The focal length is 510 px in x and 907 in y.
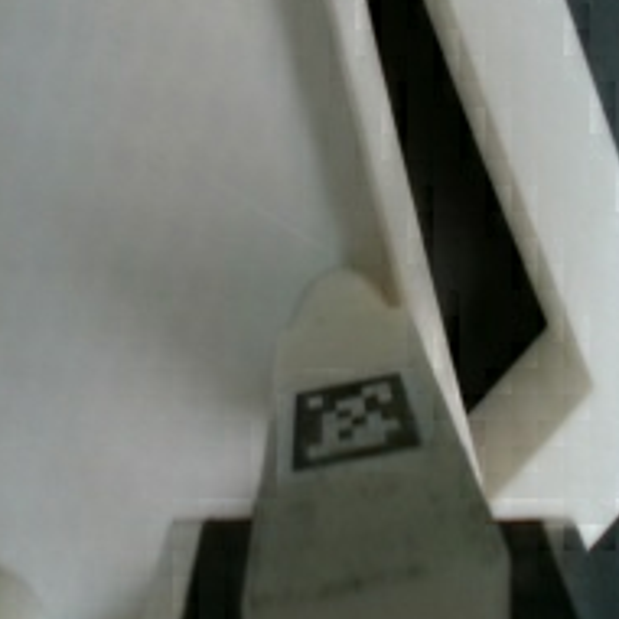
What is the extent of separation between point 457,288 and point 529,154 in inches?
1.31

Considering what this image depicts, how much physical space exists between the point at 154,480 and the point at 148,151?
0.046 m

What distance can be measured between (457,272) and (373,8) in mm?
46

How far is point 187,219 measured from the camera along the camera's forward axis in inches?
4.77

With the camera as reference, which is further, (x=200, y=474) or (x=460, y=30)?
(x=200, y=474)

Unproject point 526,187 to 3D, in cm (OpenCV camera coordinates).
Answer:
(4.8, -1.5, 11.2)

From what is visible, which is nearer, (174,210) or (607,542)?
(174,210)

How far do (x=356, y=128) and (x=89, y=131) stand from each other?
2.39 inches

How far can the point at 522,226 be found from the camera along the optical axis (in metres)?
0.116

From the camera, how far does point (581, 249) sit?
0.113 metres

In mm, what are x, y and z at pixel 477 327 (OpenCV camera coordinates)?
(46, 3, 140)

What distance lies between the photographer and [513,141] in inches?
4.37

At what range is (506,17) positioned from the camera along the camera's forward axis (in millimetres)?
107

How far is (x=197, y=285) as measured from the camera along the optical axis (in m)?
0.123

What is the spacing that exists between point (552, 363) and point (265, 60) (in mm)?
84

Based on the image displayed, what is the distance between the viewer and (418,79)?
0.428 feet

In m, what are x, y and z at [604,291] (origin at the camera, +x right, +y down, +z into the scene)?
(0.067, -0.002, 0.114)

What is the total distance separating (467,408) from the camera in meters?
0.144

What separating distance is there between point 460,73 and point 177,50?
0.064 m

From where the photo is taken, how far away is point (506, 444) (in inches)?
5.09

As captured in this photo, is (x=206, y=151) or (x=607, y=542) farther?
(x=607, y=542)
